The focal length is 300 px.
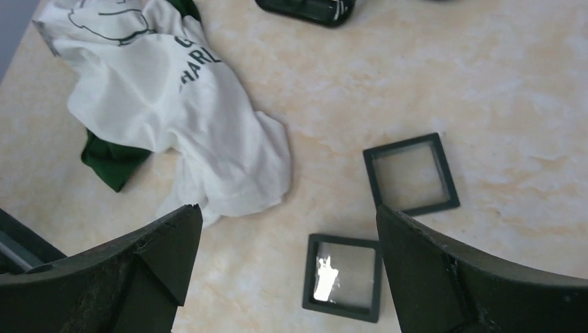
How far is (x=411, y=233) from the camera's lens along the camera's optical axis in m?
0.10

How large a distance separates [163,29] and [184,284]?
356 millimetres

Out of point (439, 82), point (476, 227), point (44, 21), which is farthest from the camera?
point (44, 21)

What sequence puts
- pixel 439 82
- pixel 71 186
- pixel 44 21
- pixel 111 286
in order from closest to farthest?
pixel 111 286 → pixel 439 82 → pixel 44 21 → pixel 71 186

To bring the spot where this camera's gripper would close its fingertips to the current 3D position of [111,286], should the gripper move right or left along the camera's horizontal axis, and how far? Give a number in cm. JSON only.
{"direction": "left", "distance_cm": 4.3}

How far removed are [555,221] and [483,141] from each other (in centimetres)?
8.5

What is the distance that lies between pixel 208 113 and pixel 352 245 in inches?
7.51

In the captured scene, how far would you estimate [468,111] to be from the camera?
28.2cm

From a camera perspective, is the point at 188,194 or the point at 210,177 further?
the point at 188,194

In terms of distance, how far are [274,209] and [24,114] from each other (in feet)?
1.60

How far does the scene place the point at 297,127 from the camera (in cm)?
33.5

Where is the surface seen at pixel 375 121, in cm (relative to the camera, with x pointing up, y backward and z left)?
(4.8, -30.8, -8.3)

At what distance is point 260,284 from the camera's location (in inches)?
12.38

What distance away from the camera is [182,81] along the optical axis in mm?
360

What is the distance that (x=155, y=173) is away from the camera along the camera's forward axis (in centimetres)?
38.7

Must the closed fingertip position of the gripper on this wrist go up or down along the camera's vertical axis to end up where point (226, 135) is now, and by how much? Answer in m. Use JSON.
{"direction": "up", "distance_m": 0.053}

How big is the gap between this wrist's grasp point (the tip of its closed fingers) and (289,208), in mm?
172

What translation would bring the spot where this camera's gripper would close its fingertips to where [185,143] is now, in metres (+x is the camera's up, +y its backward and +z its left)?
(0.043, -0.129, 0.097)

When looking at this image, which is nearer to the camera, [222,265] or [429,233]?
[429,233]

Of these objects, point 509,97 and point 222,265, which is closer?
point 509,97

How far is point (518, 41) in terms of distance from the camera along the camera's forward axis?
0.28 metres

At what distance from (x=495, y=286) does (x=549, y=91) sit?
289 millimetres

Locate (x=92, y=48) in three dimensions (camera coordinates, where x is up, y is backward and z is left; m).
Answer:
(0.141, -0.349, 0.238)

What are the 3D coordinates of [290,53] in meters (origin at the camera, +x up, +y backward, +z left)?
(0.137, -0.357, 0.005)

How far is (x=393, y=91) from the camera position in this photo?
1.012ft

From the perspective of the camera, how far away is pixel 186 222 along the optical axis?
12.8 cm

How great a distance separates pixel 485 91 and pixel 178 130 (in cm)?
29.2
